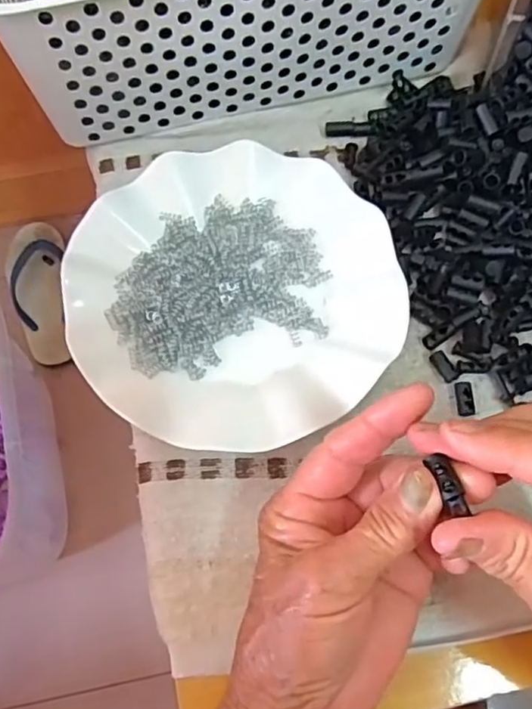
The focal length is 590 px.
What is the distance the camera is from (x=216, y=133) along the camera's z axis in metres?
0.39

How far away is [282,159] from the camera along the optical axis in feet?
1.19

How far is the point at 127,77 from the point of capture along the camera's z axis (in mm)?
341

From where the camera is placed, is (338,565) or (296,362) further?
(296,362)

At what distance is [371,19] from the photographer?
34.5 cm

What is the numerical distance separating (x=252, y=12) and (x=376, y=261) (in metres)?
0.15

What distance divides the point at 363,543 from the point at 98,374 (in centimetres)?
16.6

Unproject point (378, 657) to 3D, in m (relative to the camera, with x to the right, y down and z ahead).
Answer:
(0.047, 0.126, 0.242)

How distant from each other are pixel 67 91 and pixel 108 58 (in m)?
0.03

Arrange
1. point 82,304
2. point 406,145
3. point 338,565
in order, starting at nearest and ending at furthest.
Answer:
point 338,565 < point 82,304 < point 406,145

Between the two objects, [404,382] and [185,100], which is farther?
[185,100]

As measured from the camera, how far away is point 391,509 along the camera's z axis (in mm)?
228

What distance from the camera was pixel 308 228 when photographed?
35.6 cm

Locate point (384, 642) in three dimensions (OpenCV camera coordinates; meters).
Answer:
(0.050, 0.121, 0.245)

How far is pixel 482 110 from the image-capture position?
1.126ft

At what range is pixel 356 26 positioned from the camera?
1.141ft

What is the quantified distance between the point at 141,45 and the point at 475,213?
211mm

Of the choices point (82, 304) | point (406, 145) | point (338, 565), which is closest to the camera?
point (338, 565)

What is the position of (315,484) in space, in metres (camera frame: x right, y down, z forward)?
(0.021, 0.055, 0.248)

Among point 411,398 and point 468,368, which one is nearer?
point 411,398

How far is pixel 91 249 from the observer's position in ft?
1.11

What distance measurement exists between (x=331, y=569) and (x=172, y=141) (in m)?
0.30

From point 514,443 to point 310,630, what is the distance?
10.1 centimetres
